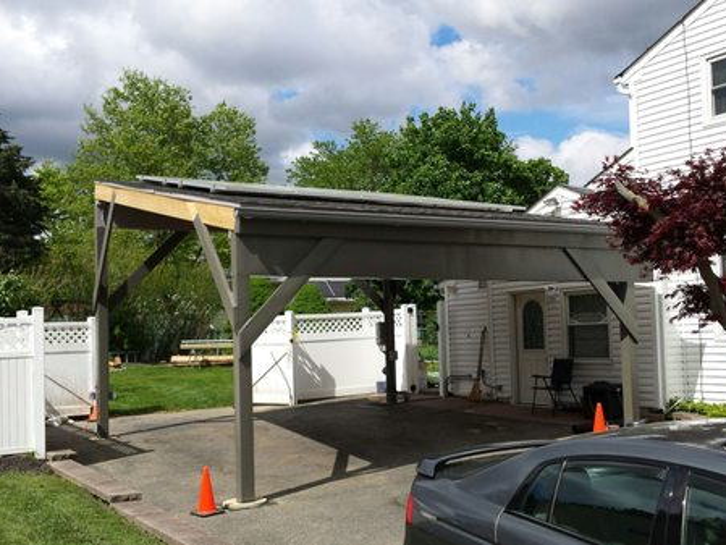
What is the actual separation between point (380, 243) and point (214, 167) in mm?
41384

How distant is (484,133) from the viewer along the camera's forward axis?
103 ft

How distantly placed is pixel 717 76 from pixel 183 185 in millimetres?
8470

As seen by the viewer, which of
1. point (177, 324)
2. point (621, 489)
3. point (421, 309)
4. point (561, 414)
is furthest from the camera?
point (421, 309)

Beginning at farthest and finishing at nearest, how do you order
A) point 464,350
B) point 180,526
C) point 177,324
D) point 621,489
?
point 177,324 → point 464,350 → point 180,526 → point 621,489

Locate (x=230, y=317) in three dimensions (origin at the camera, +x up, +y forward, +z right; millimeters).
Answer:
(-472, 8507, -1380)

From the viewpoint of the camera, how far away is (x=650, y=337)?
13.1 m

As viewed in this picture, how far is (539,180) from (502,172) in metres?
9.53

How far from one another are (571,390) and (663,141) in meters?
4.54

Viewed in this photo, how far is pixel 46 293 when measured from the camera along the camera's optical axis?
25.2 m

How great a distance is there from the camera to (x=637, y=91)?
13.9 metres

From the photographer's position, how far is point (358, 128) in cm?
6399

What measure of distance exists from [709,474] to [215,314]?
29.2 m

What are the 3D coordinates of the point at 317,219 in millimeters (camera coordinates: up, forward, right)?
(570, 8707, -483)

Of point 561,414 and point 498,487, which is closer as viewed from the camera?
point 498,487

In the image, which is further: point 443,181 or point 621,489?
point 443,181

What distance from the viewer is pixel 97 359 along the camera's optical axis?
13.0 meters

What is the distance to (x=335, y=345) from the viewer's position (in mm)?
17782

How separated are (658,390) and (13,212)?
30.4 meters

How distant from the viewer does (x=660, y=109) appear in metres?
13.4

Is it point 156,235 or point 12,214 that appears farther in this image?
point 156,235

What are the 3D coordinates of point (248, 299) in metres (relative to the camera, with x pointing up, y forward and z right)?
(-0.29, 8.57, -1.20)

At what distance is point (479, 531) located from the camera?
3.79 meters
